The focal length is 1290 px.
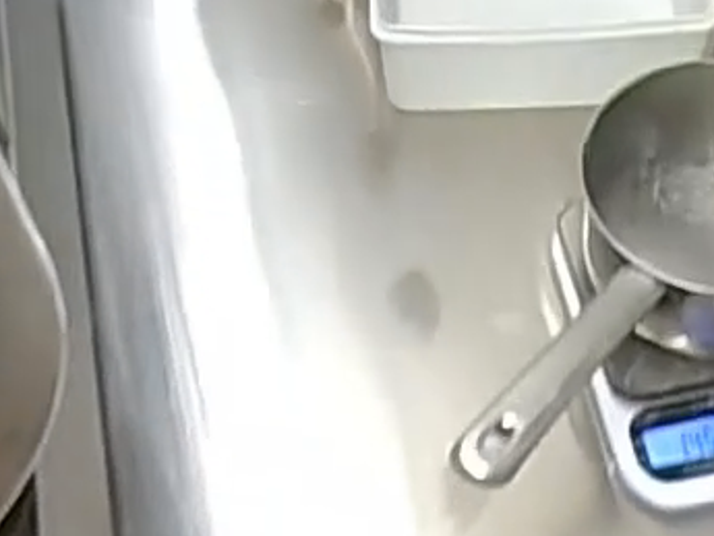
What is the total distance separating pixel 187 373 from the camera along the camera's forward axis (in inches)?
45.95

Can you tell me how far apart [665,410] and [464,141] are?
0.25 m

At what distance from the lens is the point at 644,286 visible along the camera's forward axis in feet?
2.06

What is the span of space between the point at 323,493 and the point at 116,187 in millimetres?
327

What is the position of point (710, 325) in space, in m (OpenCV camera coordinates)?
(0.191, 0.031, 0.681)

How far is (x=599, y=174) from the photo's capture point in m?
0.76

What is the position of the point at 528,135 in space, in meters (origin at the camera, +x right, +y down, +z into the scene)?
(0.114, -0.088, 0.855)

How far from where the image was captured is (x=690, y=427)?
67.9 centimetres

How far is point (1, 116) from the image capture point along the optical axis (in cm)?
74.0

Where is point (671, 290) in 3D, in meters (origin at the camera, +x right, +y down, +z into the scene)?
(0.157, 0.011, 0.635)

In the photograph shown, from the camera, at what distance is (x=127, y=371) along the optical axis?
1.11 m

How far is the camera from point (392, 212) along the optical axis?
2.762ft

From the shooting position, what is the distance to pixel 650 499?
0.67 m

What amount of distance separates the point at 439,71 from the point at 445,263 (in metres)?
0.13

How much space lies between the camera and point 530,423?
56.4 centimetres
